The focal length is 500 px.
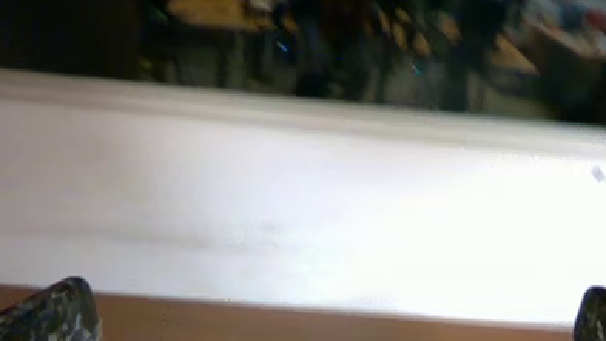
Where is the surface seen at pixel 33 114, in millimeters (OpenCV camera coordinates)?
(-404, -85, 782)

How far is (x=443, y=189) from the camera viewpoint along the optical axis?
81.4cm

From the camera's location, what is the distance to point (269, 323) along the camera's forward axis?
0.912m

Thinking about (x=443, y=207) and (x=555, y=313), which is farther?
(x=555, y=313)

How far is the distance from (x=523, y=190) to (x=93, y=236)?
727 mm

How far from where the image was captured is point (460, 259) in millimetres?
884

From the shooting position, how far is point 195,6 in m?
0.758

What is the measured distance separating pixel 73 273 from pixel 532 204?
80.6cm

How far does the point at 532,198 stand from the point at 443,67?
0.884ft

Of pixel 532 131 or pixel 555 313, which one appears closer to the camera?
pixel 532 131

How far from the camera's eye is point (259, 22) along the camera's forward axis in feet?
2.507

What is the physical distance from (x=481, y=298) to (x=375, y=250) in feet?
0.765

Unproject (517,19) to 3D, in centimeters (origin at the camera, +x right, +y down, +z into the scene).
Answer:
(33.2, -23.4, 73.5)

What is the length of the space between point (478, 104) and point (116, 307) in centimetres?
71.5

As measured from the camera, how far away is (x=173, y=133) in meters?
0.786

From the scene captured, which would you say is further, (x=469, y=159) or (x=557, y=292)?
(x=557, y=292)

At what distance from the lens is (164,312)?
0.918 metres

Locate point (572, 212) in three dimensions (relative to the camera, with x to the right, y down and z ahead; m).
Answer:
(0.462, 0.072, 0.826)

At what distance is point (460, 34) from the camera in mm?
753

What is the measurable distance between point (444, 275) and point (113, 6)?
2.327 ft

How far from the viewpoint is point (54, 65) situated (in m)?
0.807
